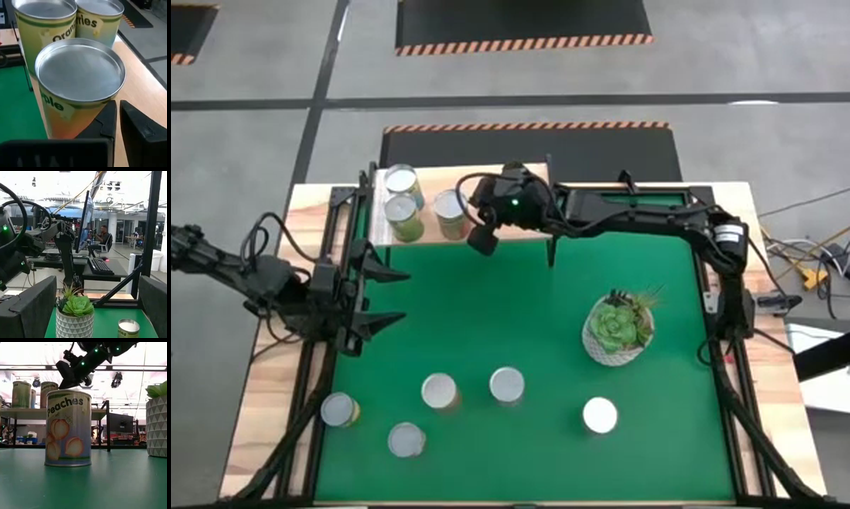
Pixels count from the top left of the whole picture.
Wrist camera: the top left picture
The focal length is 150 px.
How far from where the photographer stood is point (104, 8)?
0.179m

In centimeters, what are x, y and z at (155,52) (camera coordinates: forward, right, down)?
(198.2, 100.1, -43.3)

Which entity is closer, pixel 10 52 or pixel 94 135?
pixel 94 135

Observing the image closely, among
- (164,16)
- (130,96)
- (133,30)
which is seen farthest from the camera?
(164,16)

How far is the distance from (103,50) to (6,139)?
275 mm

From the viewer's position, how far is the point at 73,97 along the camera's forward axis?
10.8cm

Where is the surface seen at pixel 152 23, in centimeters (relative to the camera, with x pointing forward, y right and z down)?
(254.4, 124.5, -108.4)

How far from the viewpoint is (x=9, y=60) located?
42.5 cm

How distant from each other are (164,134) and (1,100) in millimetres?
375

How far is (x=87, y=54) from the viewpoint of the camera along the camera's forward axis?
0.135 meters

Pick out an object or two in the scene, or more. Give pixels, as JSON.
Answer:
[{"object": "orange-labelled can", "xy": [79, 86]}]

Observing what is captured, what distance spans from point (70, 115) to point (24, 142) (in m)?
0.083

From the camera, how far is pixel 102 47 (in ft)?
0.450

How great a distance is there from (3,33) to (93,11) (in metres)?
0.448

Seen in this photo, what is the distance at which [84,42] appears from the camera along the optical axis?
141 millimetres

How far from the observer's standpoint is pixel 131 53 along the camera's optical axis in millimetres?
290

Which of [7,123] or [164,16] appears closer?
[7,123]

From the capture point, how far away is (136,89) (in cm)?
23.0
